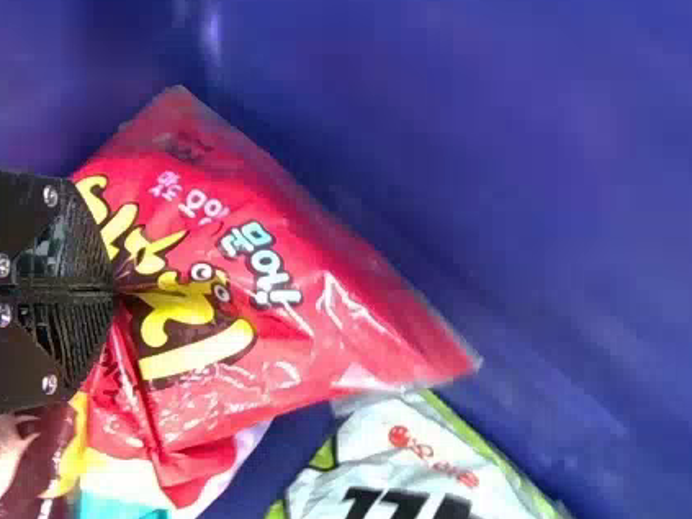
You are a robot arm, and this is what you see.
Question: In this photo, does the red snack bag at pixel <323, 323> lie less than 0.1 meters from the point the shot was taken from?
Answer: Nope

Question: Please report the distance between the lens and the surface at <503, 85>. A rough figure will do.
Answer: The surface at <503, 85> sits about 0.20 meters away.

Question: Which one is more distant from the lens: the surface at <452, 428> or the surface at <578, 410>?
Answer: the surface at <452, 428>

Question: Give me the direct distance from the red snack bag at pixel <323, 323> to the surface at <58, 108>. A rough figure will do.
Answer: Best guess: 0.14 meters.

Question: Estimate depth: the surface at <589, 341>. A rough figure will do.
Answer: The surface at <589, 341> sits about 0.24 meters away.

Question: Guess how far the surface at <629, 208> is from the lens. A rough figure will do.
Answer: 0.20 meters from the camera.

